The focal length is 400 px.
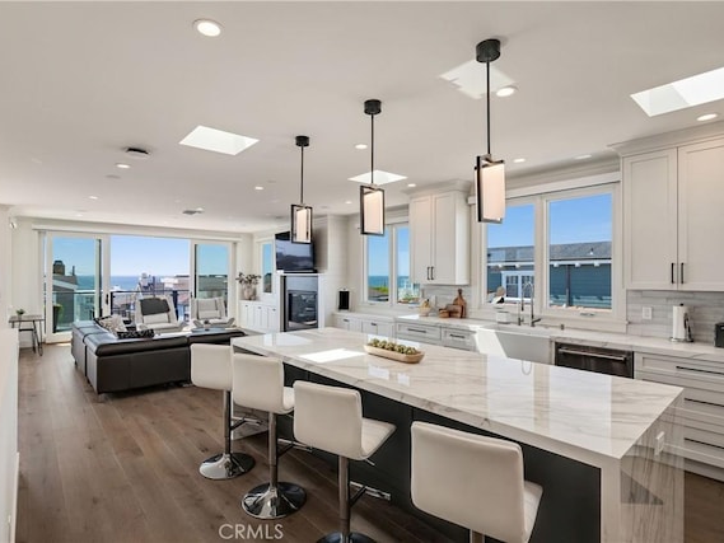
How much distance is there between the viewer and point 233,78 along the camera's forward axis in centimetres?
233

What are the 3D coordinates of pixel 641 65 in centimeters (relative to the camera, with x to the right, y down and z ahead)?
(155, -115, 227)

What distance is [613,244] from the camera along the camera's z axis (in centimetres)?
413

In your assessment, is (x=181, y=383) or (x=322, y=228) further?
(x=322, y=228)

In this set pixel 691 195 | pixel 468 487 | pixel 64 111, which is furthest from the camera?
pixel 691 195

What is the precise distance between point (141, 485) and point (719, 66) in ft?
14.6

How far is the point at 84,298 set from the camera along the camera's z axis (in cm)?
847

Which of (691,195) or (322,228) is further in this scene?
(322,228)

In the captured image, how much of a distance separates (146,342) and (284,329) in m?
3.60

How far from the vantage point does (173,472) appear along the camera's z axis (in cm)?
295

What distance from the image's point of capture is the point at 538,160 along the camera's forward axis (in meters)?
4.14

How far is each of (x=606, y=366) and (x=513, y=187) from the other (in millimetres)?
2387

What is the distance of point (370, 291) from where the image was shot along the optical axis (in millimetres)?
7331

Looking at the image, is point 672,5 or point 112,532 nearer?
point 672,5

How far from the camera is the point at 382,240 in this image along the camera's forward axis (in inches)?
281

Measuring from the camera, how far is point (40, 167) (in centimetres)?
410

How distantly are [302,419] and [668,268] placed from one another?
3315 millimetres

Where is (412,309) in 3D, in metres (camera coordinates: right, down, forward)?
(0.81, 0.62, 6.45)

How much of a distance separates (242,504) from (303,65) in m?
2.73

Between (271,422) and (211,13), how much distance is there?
2.28 metres

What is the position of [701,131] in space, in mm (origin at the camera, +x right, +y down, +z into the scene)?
(2694, -1112, 3261)

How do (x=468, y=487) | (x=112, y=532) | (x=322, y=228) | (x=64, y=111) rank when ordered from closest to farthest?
(x=468, y=487), (x=112, y=532), (x=64, y=111), (x=322, y=228)

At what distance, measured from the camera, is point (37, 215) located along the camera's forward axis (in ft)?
24.6
